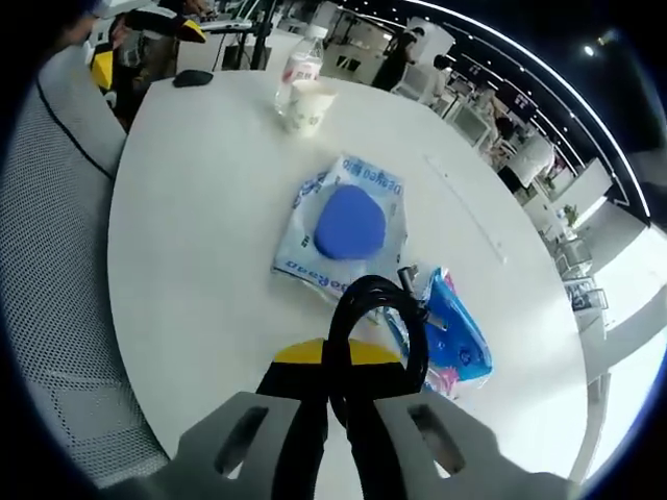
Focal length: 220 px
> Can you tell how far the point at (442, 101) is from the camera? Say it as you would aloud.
Two hundred sixty-seven centimetres.
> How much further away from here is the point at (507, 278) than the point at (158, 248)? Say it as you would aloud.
Nineteen centimetres.
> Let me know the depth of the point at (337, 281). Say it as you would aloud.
Nineteen centimetres.
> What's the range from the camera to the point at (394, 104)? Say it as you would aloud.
Sixty-four centimetres.
